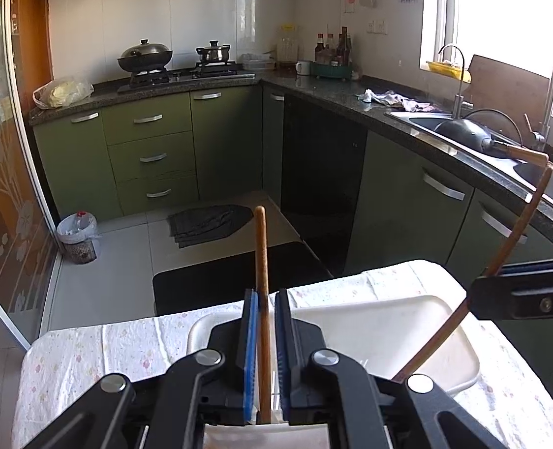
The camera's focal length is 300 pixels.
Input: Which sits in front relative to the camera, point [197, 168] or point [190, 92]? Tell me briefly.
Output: Of point [197, 168] and point [190, 92], the lower depth value goes to point [190, 92].
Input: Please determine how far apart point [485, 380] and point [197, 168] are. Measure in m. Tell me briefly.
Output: A string stretched from point [485, 380] to point [197, 168] would measure 1.67 m.
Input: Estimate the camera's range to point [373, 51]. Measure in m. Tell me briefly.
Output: Point [373, 51] appears at a camera distance of 1.42 m.
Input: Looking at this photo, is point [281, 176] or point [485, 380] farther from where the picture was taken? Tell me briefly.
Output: Seen from the camera, of point [281, 176] and point [485, 380] the further one is point [281, 176].
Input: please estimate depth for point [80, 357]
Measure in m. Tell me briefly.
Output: Seen from the camera, point [80, 357] lies at a depth of 0.27 m.
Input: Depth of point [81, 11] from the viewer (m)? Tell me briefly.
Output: Point [81, 11] appears at a camera distance of 1.27 m.
